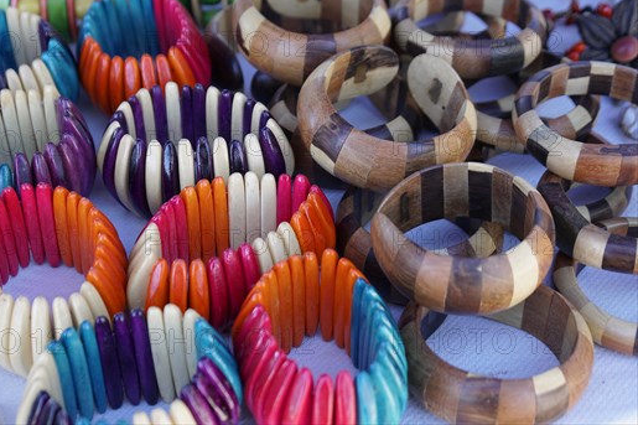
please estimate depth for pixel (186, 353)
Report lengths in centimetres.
46.3 centimetres
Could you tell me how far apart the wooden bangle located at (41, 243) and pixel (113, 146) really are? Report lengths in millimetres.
46 millimetres
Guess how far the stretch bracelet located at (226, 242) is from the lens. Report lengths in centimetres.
51.7 centimetres
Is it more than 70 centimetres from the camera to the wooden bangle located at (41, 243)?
no
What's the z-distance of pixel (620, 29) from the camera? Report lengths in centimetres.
60.3 centimetres
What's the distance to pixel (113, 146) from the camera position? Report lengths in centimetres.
52.3 centimetres
